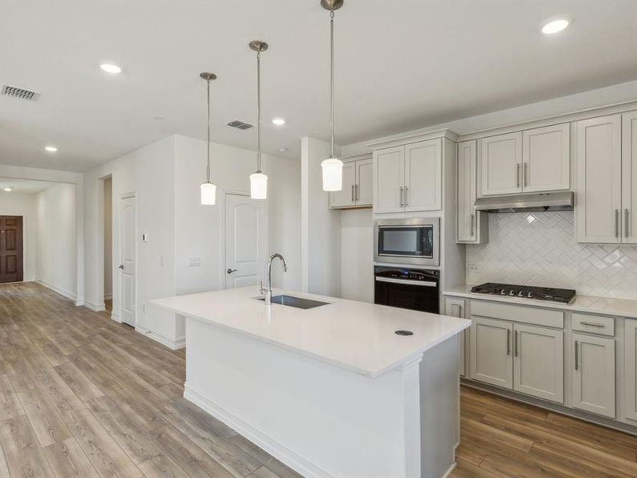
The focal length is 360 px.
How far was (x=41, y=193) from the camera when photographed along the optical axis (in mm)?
9995

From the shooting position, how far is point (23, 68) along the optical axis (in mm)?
2732

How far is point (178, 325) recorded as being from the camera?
4.64 meters

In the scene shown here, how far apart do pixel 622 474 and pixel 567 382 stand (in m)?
0.72

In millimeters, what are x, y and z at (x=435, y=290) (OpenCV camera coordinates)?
(1152, 504, 3539)

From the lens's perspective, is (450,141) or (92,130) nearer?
(450,141)

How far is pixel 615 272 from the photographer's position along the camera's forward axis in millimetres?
3051

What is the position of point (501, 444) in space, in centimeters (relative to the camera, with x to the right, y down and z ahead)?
(128, 144, 253)

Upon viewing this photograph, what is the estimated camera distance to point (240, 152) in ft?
17.2

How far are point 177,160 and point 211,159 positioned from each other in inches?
18.4

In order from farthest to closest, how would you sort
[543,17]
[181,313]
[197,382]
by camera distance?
[197,382] > [181,313] > [543,17]

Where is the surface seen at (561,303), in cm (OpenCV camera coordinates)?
(192, 51, 284)

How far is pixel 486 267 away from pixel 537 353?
1.03 meters

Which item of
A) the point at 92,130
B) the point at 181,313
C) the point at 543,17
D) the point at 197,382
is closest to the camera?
the point at 543,17

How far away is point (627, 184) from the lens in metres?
2.76

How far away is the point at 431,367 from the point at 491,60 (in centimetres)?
217

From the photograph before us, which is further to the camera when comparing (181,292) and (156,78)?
(181,292)

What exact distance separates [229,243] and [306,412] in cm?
329

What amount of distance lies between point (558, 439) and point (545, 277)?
141 cm

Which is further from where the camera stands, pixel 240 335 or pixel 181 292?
pixel 181 292

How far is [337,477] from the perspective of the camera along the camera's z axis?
207 cm

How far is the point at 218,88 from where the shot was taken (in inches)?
122

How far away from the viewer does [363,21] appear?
2125 millimetres
